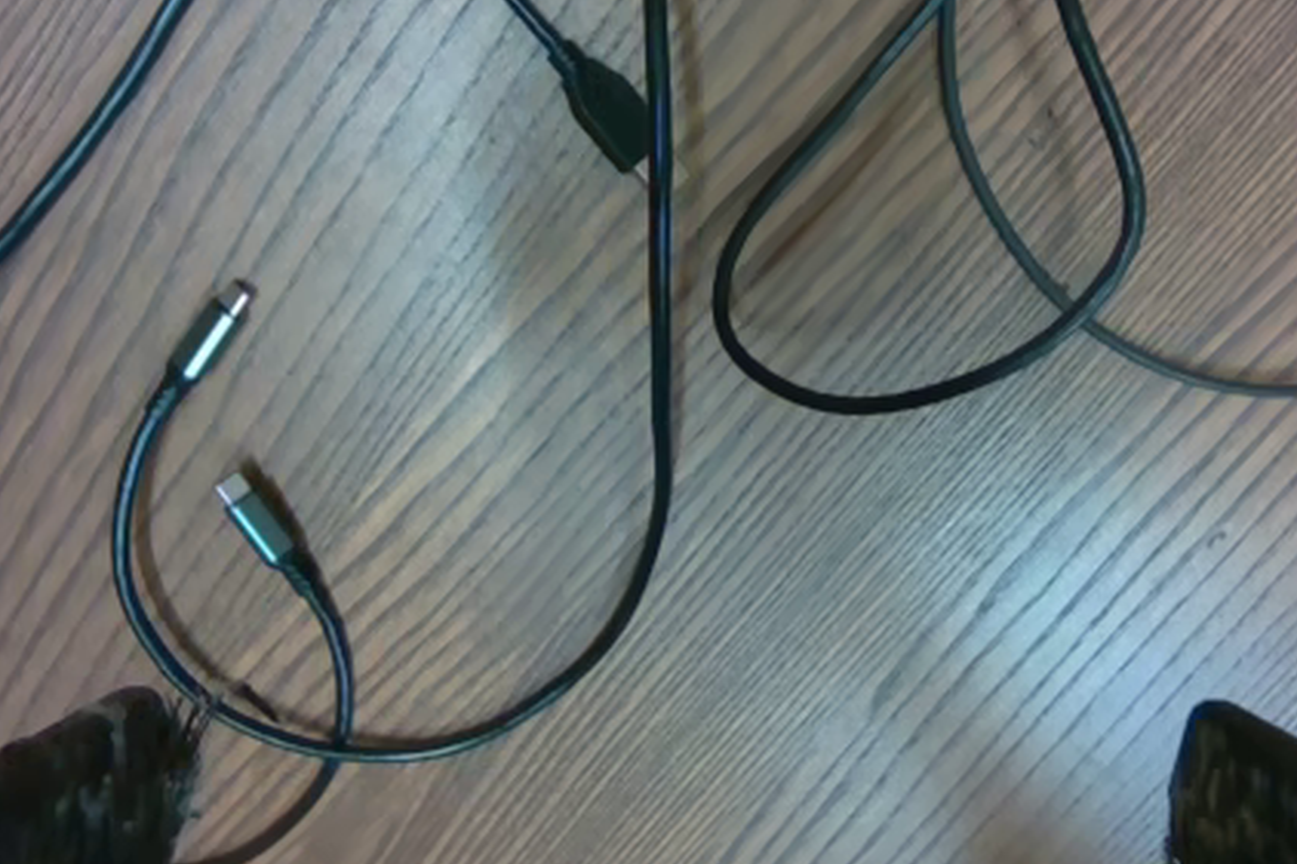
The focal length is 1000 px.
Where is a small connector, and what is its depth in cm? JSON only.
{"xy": [216, 324], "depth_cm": 27.3}
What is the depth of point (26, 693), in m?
0.305
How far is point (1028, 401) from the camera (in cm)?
29.9
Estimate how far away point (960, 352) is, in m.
0.294
